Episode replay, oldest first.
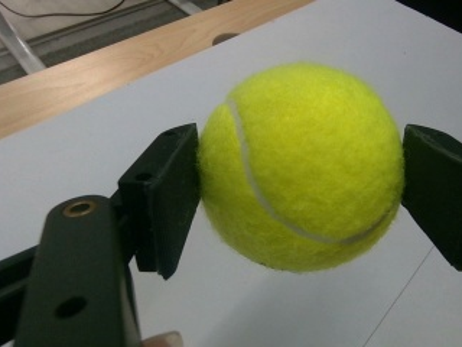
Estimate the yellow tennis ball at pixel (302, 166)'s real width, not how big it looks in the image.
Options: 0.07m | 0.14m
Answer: 0.07m
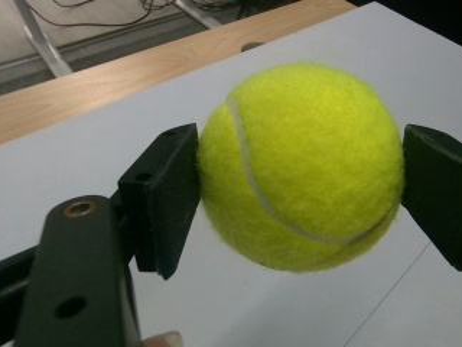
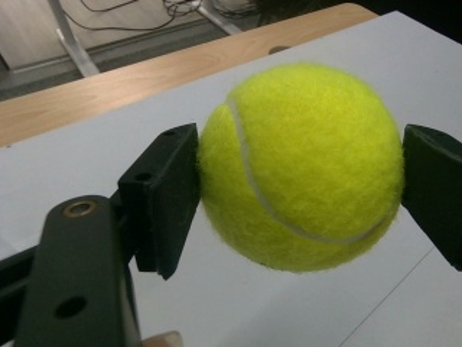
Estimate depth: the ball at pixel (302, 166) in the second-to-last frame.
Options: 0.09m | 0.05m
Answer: 0.09m
